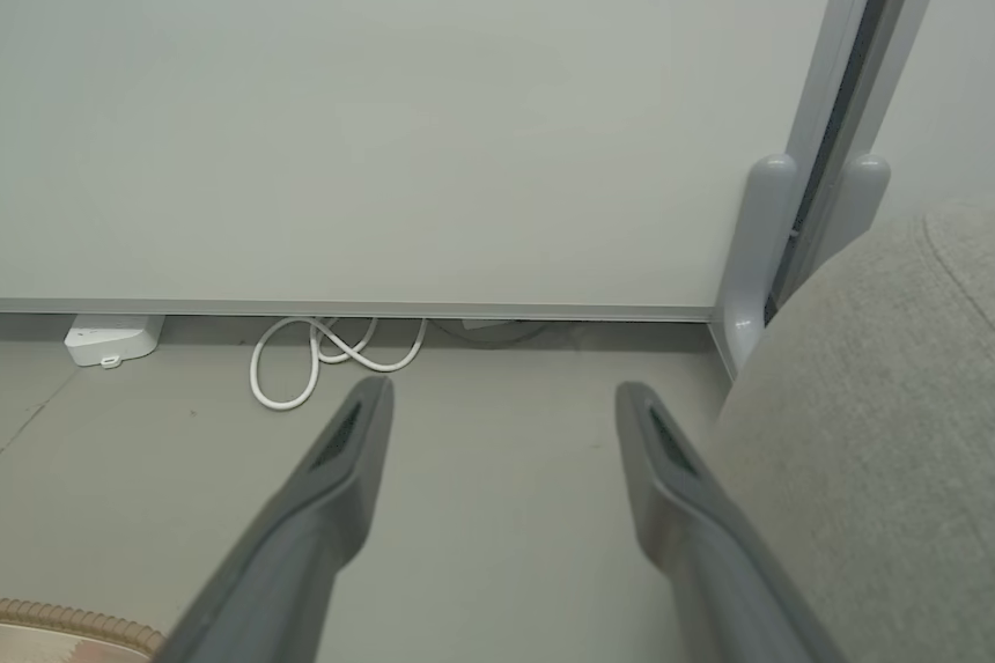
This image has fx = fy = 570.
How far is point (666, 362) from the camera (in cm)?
65.0
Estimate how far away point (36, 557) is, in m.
0.48
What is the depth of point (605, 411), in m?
0.60
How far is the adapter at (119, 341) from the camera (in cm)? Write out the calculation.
Real size ≈ 10.3 cm
Edges: (64, 340), (157, 342)
Apparent size = sqrt((157 - 64)^2 + (342 - 340)^2) = 93 px
Depth = focal length * real size / apparent size = 570 * 10.3 / 93 = 63.1 cm
